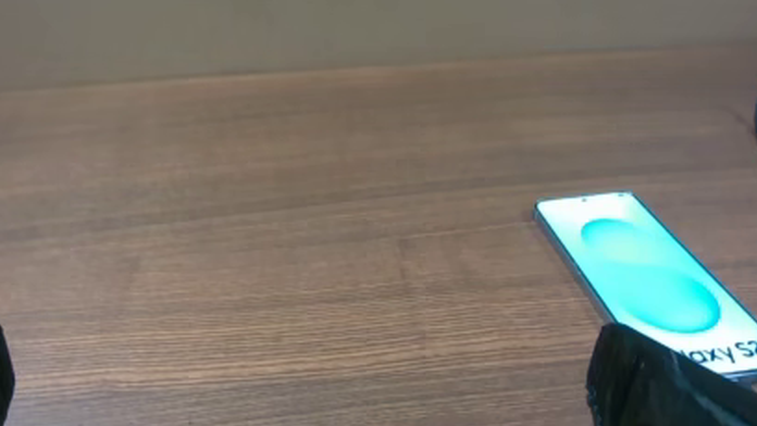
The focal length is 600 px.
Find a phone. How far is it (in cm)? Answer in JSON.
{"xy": [654, 289], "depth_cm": 32.2}
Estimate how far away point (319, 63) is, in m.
0.623
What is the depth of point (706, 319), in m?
0.302
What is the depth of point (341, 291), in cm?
34.5
